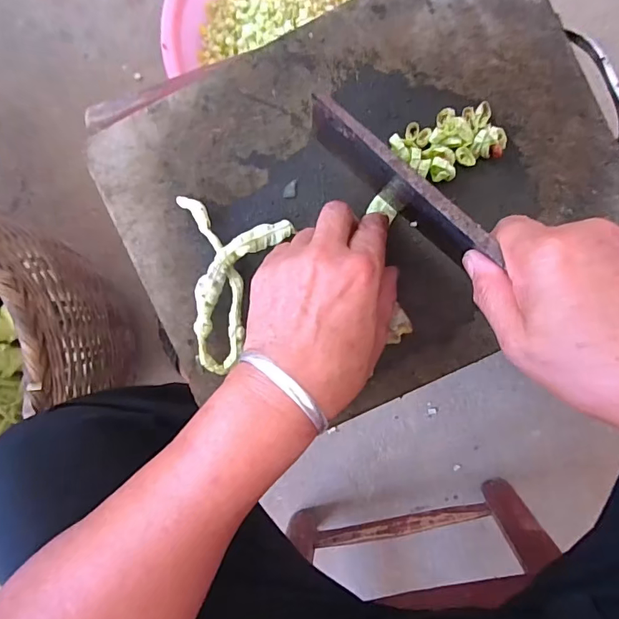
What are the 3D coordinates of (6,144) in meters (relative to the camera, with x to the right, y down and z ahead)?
(-0.494, -0.269, 0.771)

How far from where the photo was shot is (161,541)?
222mm

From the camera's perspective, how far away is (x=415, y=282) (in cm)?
33.1

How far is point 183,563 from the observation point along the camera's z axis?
0.228m

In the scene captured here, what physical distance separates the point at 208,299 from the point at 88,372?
0.268m

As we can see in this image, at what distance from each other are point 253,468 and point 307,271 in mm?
108

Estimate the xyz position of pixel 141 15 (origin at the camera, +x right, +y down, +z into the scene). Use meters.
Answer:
(-0.263, -0.461, 0.740)

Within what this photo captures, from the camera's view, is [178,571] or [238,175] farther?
[238,175]

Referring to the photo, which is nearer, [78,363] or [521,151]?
[521,151]

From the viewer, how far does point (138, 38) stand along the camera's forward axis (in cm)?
74.5

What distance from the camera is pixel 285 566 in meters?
0.380

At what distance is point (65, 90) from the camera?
76.8 centimetres

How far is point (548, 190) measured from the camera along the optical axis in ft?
1.070

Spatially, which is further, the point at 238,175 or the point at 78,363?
the point at 78,363

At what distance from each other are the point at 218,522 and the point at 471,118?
1.017ft

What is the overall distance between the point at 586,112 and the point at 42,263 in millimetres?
534

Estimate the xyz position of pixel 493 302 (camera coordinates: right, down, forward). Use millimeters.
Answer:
(94, -3, 227)

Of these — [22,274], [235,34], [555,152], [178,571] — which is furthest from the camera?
[235,34]

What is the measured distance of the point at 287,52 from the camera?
13.48 inches

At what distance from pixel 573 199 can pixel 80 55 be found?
0.782m

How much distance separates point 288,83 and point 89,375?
378mm

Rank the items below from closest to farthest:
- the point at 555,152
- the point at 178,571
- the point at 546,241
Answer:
1. the point at 546,241
2. the point at 178,571
3. the point at 555,152

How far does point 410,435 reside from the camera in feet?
2.411
